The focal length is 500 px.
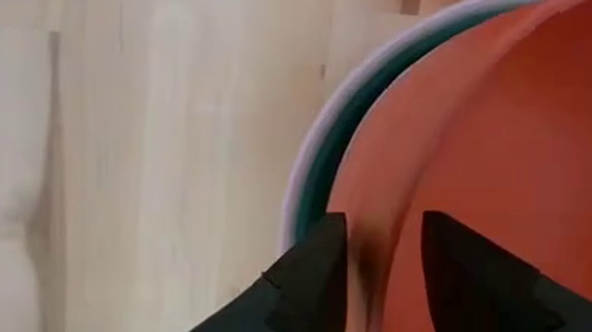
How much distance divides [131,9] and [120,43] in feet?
0.06

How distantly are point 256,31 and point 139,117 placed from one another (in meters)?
0.07

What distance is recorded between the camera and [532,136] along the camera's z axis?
0.15 metres

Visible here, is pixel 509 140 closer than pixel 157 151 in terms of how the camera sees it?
Yes

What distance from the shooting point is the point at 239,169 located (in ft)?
0.86

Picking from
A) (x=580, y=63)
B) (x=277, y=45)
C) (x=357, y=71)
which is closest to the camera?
(x=580, y=63)

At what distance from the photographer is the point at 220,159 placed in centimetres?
26.1

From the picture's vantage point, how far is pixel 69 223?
0.27 metres

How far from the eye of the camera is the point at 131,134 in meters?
0.26

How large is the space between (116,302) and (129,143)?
85 millimetres

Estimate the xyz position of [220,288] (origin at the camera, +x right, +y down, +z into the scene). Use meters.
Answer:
(-0.039, 0.065, 0.272)

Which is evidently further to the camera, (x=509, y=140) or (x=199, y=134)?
(x=199, y=134)

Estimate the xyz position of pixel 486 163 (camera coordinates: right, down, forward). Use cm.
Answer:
(5.9, -0.1, 14.9)

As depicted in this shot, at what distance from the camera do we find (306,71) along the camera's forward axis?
25.2cm

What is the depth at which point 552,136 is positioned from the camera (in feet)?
0.50

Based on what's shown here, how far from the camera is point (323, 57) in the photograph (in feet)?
0.82

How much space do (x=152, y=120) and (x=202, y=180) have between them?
3.9cm

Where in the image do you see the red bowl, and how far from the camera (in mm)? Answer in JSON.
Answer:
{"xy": [569, 175], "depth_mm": 157}
